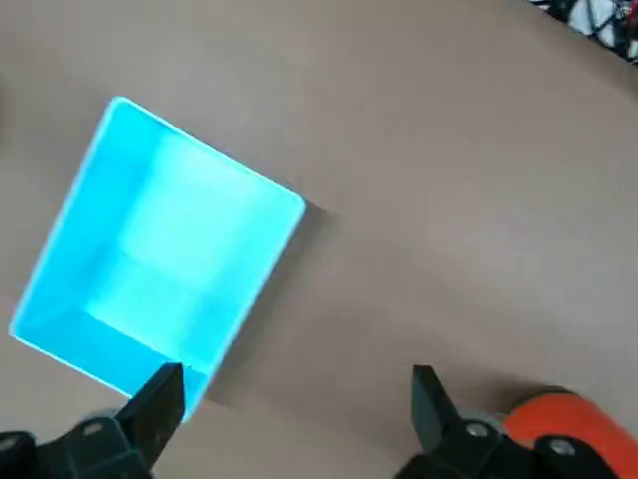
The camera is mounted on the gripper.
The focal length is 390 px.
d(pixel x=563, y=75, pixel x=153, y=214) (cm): 58
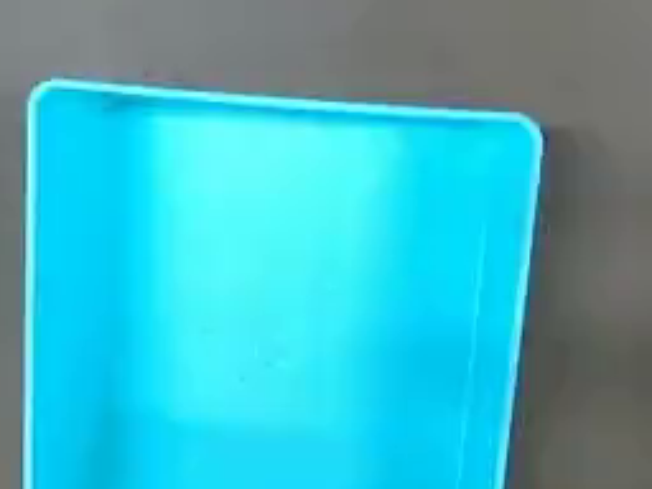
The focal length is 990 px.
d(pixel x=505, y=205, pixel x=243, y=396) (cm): 20
